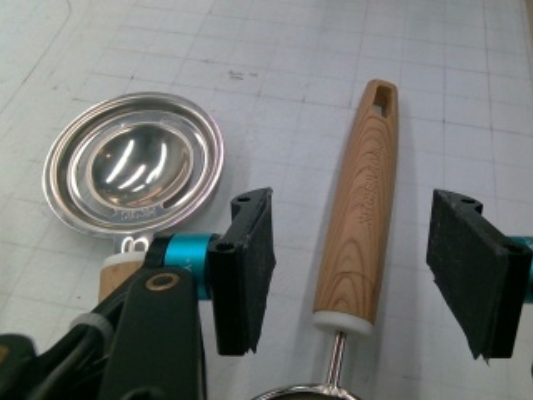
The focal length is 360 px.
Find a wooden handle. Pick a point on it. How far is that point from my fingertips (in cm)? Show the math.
Where the fingertips would meet: at (350, 219), depth ≈ 11.2 cm
Wooden handle: at (360, 205), depth ≈ 13.2 cm
Forward = object depth − fingertip depth = 13.2 − 11.2 = 2.0 cm
Right of the fingertips ≈ 0.6 cm
Down from the fingertips ≈ -0.4 cm
Total distance = √(forward² + right² + down²) = √(2.0² + 0.6² + (-0.4)²) = 2.1 cm
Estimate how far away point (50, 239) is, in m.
0.149
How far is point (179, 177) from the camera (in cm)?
15.3
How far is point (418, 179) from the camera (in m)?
0.165
